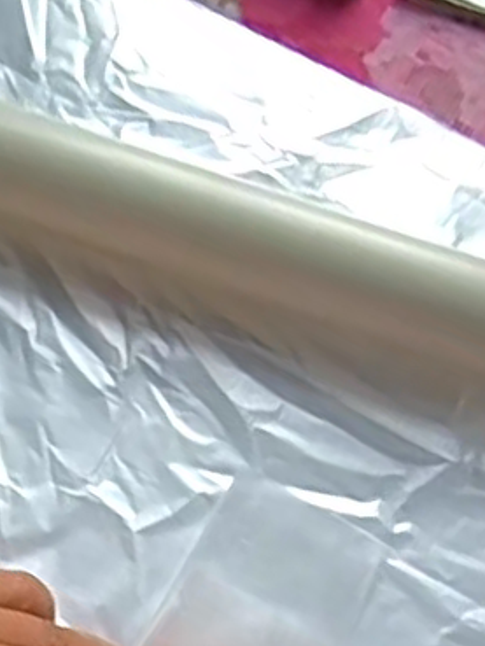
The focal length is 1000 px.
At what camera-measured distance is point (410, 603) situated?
35.0 cm

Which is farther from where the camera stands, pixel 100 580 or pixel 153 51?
pixel 153 51

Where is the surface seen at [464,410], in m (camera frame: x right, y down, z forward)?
(0.081, 0.033, 0.374)

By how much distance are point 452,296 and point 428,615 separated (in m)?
0.117

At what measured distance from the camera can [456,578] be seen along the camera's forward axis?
35.4 cm

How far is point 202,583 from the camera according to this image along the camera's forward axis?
33.6 centimetres

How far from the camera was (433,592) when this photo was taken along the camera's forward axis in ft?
1.153

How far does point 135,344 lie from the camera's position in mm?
374

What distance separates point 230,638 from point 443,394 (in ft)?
0.391

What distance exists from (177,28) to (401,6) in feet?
0.321

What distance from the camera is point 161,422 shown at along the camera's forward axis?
1.197 feet

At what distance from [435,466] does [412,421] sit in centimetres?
1.8

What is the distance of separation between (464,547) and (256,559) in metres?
0.075

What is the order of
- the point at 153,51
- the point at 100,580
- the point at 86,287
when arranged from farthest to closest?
the point at 153,51, the point at 86,287, the point at 100,580

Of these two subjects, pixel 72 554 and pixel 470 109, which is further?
pixel 470 109

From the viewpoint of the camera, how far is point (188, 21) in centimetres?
43.0

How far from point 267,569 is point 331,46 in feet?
0.736

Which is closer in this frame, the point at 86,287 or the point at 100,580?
the point at 100,580

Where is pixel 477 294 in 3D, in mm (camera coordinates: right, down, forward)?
(87, -10, 382)

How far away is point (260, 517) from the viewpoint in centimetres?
35.4

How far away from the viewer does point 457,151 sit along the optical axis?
0.418 meters

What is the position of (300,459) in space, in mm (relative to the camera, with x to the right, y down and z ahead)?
(21, 50, 364)

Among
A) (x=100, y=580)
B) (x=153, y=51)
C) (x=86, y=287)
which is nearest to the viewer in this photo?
(x=100, y=580)
